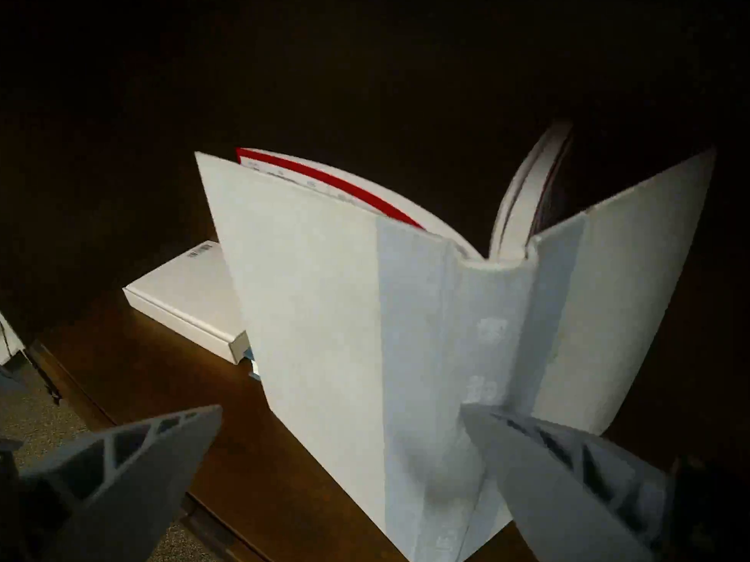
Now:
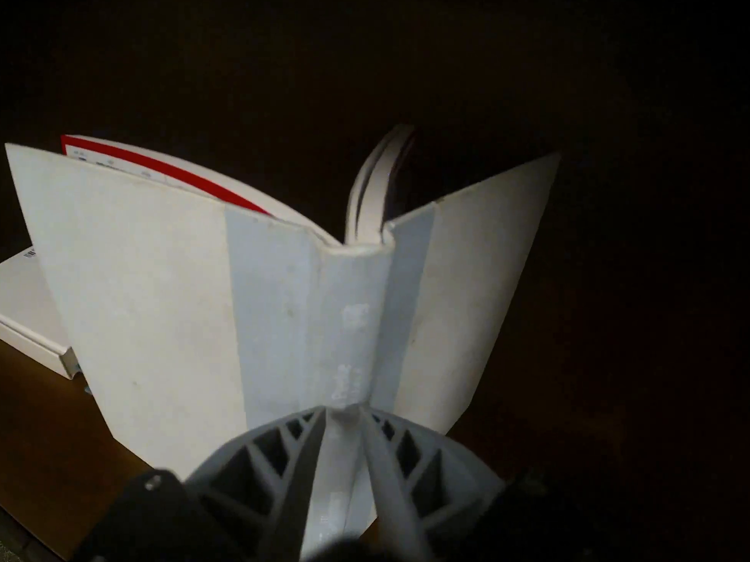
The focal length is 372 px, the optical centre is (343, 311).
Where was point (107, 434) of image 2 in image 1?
[269, 413]
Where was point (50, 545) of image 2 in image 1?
[214, 511]
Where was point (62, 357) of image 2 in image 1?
[231, 344]
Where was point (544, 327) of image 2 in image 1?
[703, 329]
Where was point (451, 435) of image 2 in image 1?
[605, 436]
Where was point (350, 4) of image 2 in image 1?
[500, 8]
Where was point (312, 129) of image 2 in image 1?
[464, 130]
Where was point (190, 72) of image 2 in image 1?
[344, 83]
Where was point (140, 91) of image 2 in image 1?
[295, 105]
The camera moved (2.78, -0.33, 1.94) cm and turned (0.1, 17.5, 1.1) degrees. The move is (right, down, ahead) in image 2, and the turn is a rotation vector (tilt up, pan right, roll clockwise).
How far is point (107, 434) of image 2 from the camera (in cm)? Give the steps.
In image 1: (269, 413)
Lens distortion: too large to triangulate
Depth by eye ≈ 29.5 cm
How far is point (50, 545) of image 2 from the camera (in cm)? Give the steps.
In image 1: (214, 511)
Lens distortion: too large to triangulate
Depth by eye ≈ 21.8 cm
